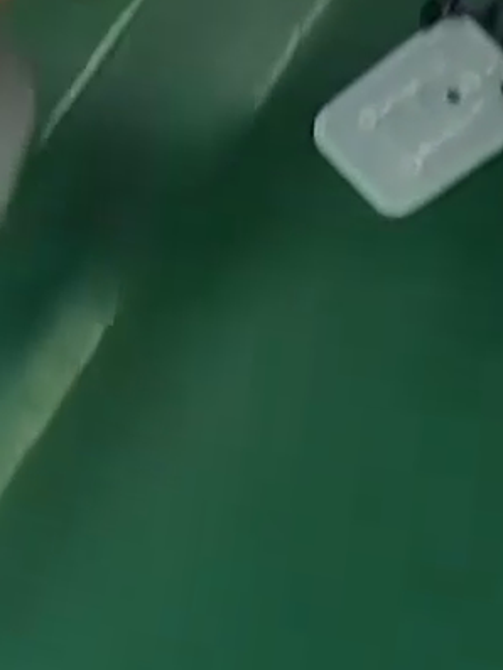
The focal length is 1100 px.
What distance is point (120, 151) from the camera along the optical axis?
373 mm

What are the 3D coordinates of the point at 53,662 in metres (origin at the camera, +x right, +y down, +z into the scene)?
(-0.057, 0.094, 0.309)

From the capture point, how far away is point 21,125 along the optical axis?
279 mm

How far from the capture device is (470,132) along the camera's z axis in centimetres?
35.9

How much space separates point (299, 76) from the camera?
37.9 cm

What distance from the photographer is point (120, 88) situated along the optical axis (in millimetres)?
370

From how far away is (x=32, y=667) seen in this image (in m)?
0.304

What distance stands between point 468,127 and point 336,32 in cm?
5.6

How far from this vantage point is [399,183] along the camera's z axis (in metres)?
0.351

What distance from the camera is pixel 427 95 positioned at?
0.363m

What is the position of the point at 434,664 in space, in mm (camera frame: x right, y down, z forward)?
(58, 104, 347)

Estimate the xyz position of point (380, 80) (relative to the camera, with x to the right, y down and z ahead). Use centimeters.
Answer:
(4.1, -8.1, 36.2)

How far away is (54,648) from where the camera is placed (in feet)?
1.027

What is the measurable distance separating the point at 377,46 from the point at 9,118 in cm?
15.1
